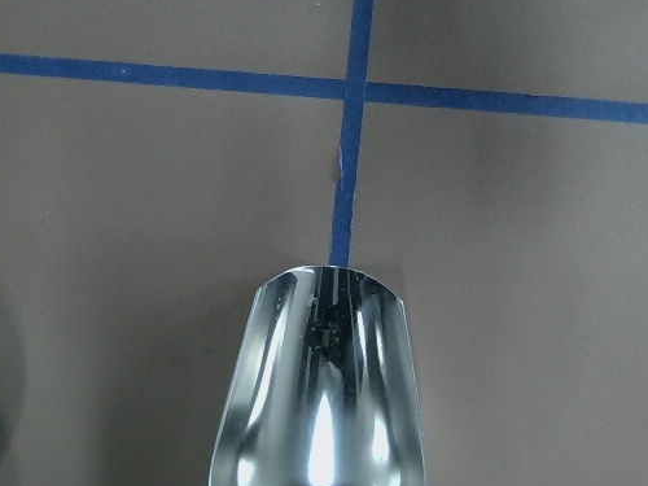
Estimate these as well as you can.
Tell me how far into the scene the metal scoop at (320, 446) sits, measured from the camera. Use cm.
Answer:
27 centimeters
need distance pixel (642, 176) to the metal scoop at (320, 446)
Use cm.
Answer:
20 centimeters
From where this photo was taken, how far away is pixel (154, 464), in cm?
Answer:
30 centimeters
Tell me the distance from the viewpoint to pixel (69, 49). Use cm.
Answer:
31 centimeters
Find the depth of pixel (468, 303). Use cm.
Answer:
30 centimeters
